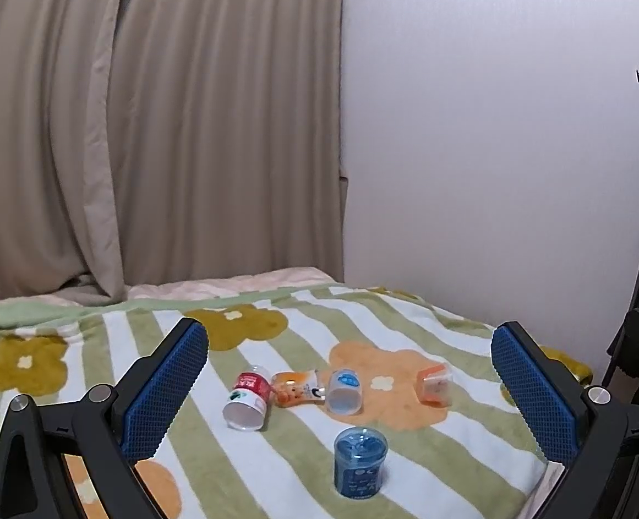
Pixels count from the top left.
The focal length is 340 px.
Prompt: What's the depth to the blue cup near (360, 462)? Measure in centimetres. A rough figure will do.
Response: 34 centimetres.

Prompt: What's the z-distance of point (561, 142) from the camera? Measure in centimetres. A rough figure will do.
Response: 62 centimetres.

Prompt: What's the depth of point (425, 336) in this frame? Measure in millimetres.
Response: 761 millimetres.

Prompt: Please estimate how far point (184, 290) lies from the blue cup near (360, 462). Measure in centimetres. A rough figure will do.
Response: 89 centimetres.

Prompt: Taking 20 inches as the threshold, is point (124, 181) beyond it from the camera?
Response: Yep.

